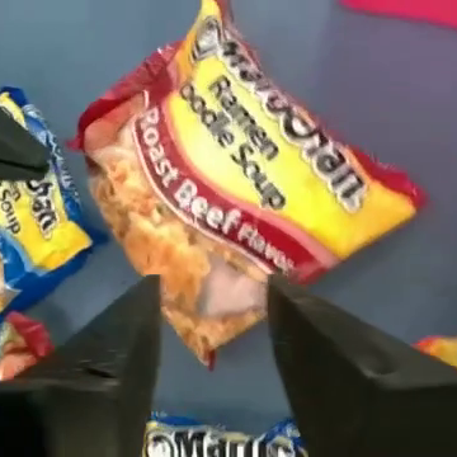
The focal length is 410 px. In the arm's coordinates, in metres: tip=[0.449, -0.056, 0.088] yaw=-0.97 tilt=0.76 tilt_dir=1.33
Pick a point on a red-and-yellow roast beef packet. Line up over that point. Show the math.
Red-and-yellow roast beef packet: pixel (250, 217)
Spot straight below the gripper: (310, 299)
Offset right in the picture ≈ -0.010 m
Offset up in the picture ≈ 0.030 m
Picture right, in the arm's axes = (cos(yaw), sin(yaw)) = (cos(-0.97), sin(-0.97)) = (0.565, -0.825)
Picture up, in the arm's axes = (-sin(yaw), cos(yaw)) = (0.825, 0.565)
Move = offset right · picture right + offset up · picture up = -0.010 · (0.565, -0.825) + 0.030 · (0.825, 0.565) = (0.019, 0.025) m
New position = tip + move = (0.449, -0.056) + (0.019, 0.025) = (0.468, -0.031) m
Length of the move = √(0.019² + 0.025²) = 0.031 m
Lined up before moving (within 0.02 m)? 0.031 ≥ 0.02, so no
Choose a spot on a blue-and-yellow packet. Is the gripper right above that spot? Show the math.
Blue-and-yellow packet: pixel (9, 229)
Spot straight below the gripper: (310, 299)
Offset right in the picture ≈ -0.151 m
Offset up in the picture ≈ 0.038 m
Picture right, in the arm's axes = (cos(yaw), sin(yaw)) = (cos(-0.97), sin(-0.97)) = (0.565, -0.825)
Picture up, in the arm's axes = (-sin(yaw), cos(yaw)) = (0.825, 0.565)
Move = offset right · picture right + offset up · picture up = -0.151 · (0.565, -0.825) + 0.038 · (0.825, 0.565) = (-0.054, 0.146) m
New position = tip + move = (0.449, -0.056) + (-0.054, 0.146) = (0.395, 0.090) m
Length of the move = √((-0.054)² + 0.146²) = 0.156 m
Lined up (within 0.02 m)? 0.156 ≥ 0.02, so no
